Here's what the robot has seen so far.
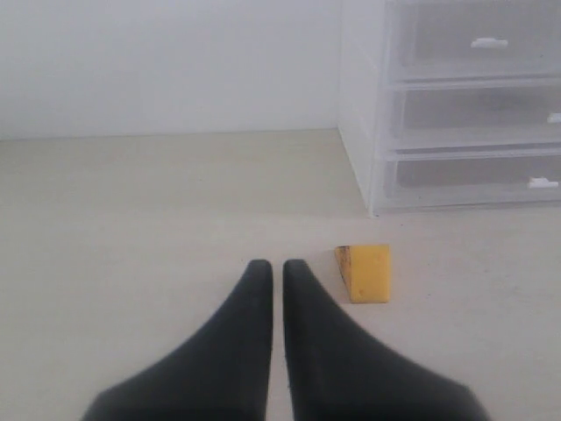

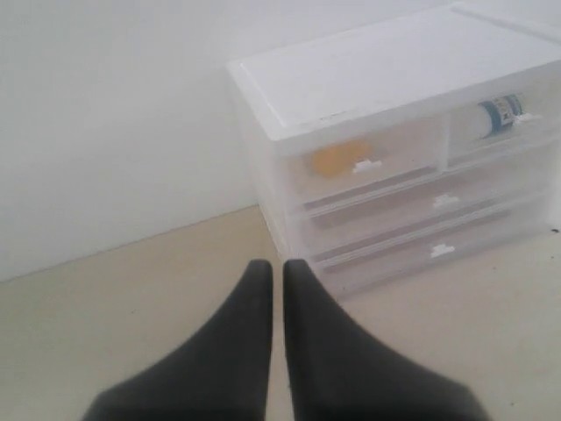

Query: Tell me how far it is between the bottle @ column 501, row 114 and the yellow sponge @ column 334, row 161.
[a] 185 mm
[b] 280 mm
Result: a
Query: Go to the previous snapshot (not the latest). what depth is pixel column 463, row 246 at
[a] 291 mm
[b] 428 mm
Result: b
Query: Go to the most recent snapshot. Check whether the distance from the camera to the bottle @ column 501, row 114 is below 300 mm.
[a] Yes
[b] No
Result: b
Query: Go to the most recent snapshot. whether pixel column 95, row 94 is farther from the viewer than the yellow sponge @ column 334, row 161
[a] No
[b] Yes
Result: b
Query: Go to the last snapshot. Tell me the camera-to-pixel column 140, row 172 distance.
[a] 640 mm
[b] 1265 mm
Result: a
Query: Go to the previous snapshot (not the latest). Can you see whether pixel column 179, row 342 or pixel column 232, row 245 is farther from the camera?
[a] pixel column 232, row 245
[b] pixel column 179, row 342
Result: a
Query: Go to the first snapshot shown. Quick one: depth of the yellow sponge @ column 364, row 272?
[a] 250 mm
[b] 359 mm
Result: b
